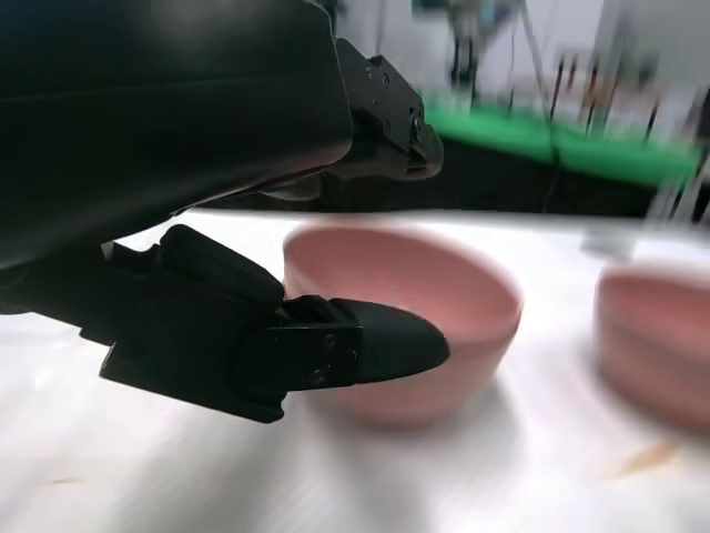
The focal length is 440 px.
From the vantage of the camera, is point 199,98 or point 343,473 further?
point 343,473

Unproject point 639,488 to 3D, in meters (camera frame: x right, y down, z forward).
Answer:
(0.131, 0.104, 0.204)

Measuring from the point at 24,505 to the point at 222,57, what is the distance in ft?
0.601

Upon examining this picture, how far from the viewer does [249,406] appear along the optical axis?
9.5 cm

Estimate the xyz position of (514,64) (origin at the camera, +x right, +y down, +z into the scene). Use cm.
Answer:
(69.4, -91.4, 197.9)

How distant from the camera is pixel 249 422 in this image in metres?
0.215

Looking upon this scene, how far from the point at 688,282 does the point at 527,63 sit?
198.0cm

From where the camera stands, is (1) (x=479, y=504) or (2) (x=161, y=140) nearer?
(2) (x=161, y=140)

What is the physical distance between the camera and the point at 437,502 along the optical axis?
0.185m

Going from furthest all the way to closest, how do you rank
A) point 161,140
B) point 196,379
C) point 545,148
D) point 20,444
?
point 545,148, point 20,444, point 196,379, point 161,140

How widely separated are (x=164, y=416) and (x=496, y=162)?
0.828 m

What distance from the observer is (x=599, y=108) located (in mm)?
1401

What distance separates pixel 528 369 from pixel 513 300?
0.248ft

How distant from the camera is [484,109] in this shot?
116.8 cm

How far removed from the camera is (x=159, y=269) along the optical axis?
82mm

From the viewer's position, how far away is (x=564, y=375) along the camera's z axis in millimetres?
286

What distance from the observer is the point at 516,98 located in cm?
139.0

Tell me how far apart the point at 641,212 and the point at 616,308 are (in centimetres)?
87.7

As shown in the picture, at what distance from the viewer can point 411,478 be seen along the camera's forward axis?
195 mm

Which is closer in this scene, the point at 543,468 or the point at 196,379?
the point at 196,379

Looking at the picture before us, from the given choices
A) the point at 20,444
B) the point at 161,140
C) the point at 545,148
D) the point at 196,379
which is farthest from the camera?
the point at 545,148

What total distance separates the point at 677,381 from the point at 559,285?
0.207m

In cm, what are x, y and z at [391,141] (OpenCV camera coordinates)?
(0.8, -3.5, 12.2)
